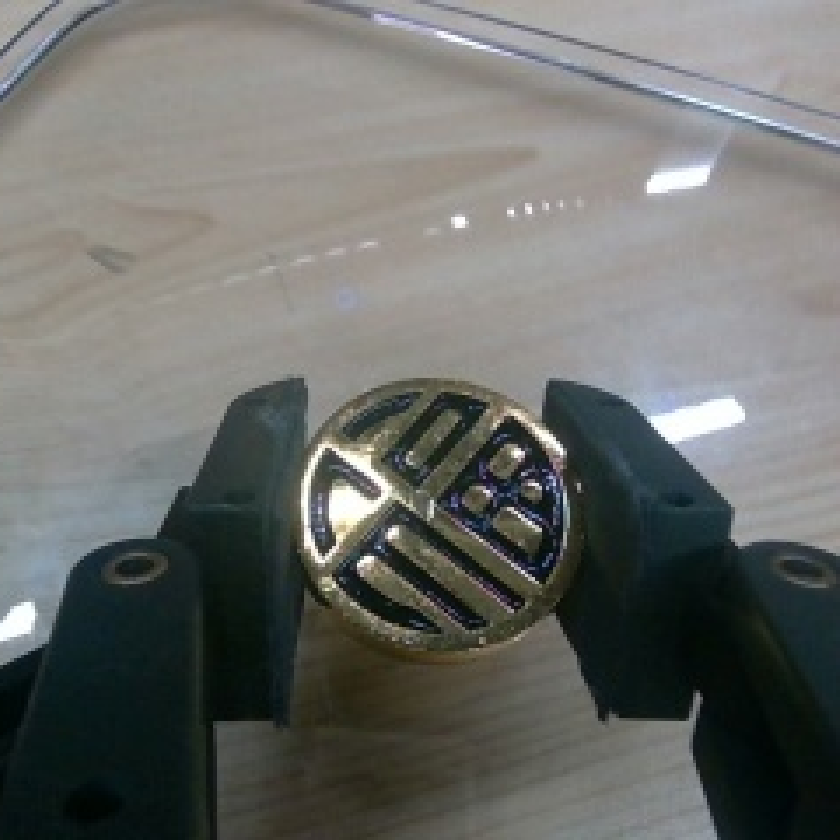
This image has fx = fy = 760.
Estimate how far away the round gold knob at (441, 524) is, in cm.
8.4
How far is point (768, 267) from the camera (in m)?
0.154
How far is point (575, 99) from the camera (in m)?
0.178
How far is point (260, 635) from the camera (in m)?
0.075
